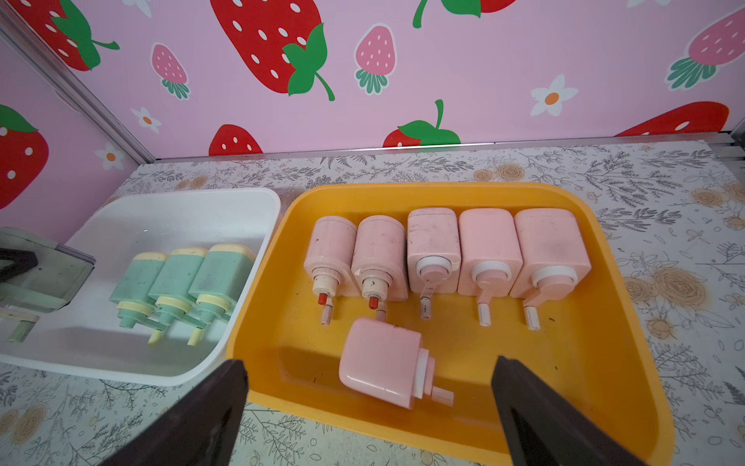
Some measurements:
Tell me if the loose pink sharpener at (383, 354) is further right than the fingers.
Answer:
Yes.
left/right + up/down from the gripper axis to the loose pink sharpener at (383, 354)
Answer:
Move the gripper 1.2 cm right and 9.5 cm down.
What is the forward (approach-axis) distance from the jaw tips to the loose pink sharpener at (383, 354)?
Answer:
About 8.7 cm, forward only.
